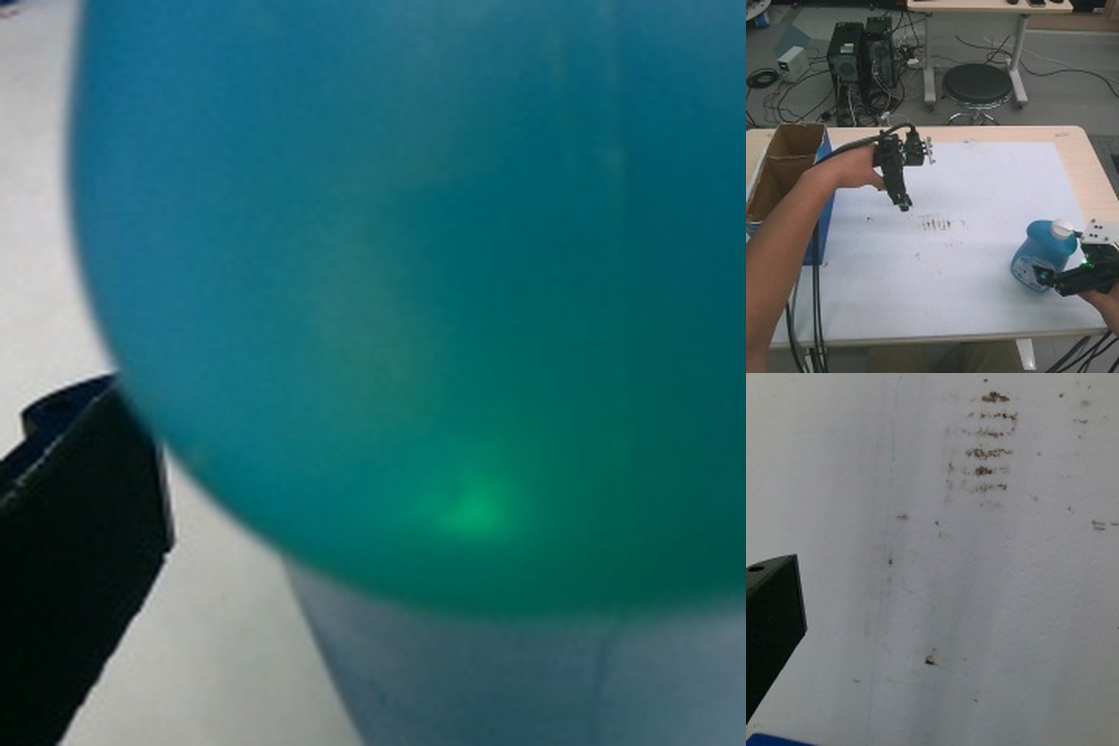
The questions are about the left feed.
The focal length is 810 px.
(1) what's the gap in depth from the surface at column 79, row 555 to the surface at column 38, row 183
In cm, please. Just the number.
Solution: 23.8
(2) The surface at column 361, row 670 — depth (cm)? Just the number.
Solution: 17.2
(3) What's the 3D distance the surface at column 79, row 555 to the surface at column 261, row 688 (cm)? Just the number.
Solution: 11.5
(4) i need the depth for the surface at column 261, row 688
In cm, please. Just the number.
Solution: 18.4
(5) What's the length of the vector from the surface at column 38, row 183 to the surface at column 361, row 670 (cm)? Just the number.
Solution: 23.6
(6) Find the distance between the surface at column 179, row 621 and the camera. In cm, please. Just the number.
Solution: 19.7
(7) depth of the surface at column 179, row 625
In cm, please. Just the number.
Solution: 19.7
